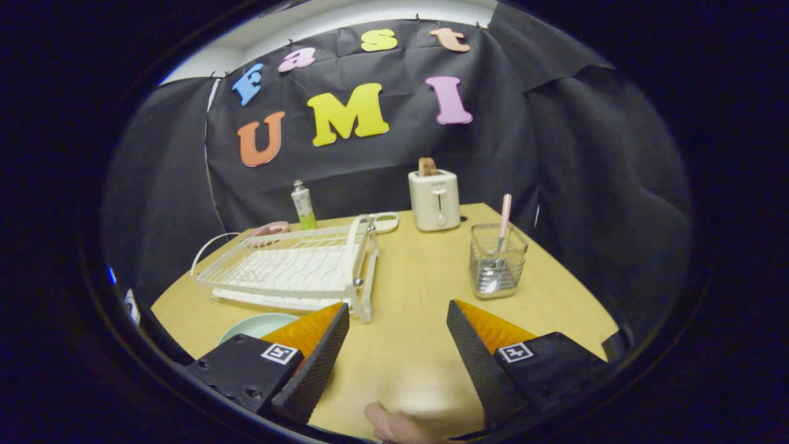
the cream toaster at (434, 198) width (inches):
5.1
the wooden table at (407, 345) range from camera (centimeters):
21.2
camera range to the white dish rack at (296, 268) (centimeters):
42.8
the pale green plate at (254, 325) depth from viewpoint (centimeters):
21.1
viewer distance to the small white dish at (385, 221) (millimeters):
672
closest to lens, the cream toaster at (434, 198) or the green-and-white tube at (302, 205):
cream toaster
